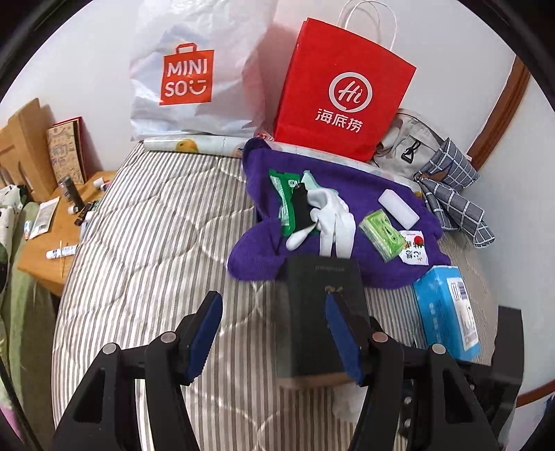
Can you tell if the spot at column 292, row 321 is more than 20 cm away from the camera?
No
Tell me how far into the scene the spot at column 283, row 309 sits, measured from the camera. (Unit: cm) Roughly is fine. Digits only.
19
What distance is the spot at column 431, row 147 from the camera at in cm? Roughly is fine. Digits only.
37
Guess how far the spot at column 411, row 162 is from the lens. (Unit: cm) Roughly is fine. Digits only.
41
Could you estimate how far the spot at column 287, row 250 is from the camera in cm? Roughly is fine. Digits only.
26
